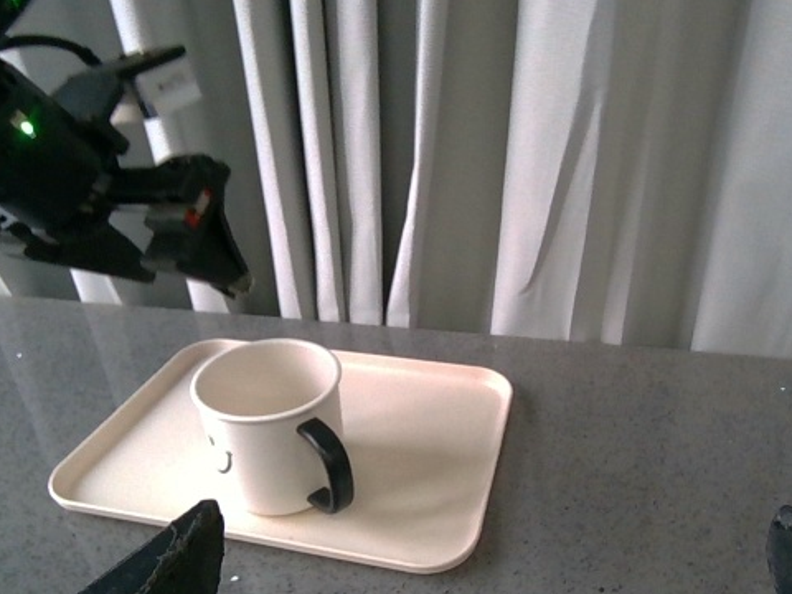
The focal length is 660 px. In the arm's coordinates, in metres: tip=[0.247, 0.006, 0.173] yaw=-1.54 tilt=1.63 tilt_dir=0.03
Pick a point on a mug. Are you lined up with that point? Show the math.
Mug: at (264, 393)
Where the gripper would land if lowered vertically: below the picture
Offset right in the picture ≈ -0.137 m
Offset up in the picture ≈ 0.322 m
Picture right, in the arm's axes = (cos(yaw), sin(yaw)) = (cos(-1.54), sin(-1.54)) = (0.031, -1.000)
Picture up, in the arm's axes = (-sin(yaw), cos(yaw)) = (1.000, 0.031)
Move = offset right * picture right + offset up * picture up = -0.137 * (0.031, -1.000) + 0.322 * (1.000, 0.031) = (0.318, 0.147) m
New position = tip + move = (0.247, 0.006) + (0.318, 0.147) = (0.565, 0.153) m
Distance to move = sqrt(0.318^2 + 0.147^2) = 0.350 m
Lined up (within 0.02 m)? 0.350 >= 0.02, so no
